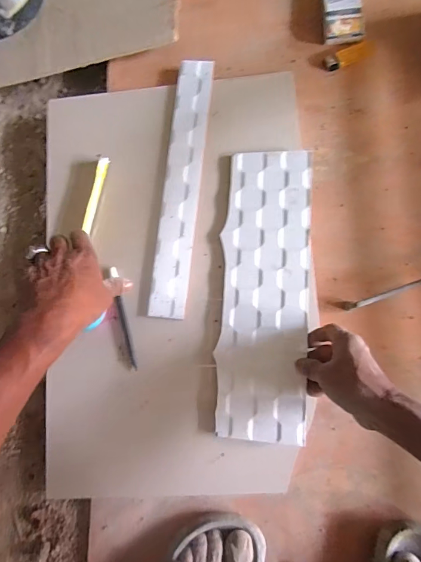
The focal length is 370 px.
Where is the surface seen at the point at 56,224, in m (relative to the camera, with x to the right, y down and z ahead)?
(-0.232, -0.084, 0.546)

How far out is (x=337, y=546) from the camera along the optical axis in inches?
17.79

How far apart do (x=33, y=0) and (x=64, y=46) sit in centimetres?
9.5

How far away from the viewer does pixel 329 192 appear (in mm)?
540

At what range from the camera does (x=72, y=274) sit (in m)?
0.368

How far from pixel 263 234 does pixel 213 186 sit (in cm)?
10.3

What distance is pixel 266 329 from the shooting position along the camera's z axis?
1.604ft

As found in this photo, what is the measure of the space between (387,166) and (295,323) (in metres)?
0.266

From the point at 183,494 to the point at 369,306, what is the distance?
1.169ft

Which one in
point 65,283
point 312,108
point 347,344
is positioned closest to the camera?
point 65,283

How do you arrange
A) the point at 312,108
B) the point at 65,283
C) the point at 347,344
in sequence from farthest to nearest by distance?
1. the point at 312,108
2. the point at 347,344
3. the point at 65,283

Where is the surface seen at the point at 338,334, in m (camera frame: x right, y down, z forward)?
(0.152, 0.064, 0.438)

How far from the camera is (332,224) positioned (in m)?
0.533

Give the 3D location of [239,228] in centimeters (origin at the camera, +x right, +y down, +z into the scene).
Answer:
(4.1, -7.4, 51.7)

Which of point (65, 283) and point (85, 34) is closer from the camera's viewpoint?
point (65, 283)

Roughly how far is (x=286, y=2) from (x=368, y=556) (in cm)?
78.0

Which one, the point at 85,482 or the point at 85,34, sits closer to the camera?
the point at 85,482

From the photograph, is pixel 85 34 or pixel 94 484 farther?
pixel 85 34

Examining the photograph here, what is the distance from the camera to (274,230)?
509 mm

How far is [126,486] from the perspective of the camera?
48.9 cm

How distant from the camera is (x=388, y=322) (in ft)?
1.648

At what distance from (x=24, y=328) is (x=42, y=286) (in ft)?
0.171

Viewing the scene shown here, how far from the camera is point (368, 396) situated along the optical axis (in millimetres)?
369
